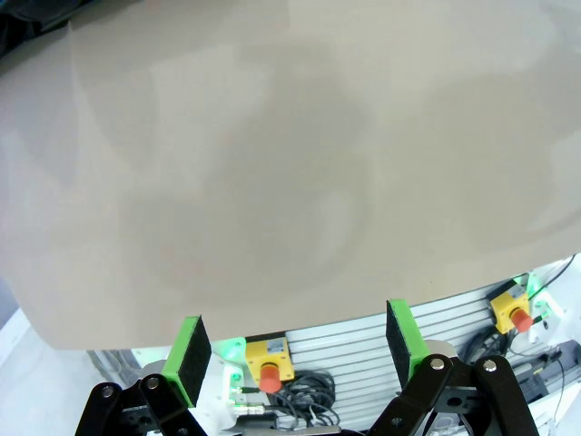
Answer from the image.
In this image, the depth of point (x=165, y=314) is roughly 384mm.
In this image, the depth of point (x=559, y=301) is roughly 517mm.
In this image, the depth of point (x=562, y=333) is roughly 513mm.
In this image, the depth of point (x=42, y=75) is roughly 256mm.
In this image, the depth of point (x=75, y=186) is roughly 310mm.
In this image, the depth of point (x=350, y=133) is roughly 308mm.
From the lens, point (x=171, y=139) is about 300mm away.
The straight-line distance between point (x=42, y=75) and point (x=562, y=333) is 978mm.
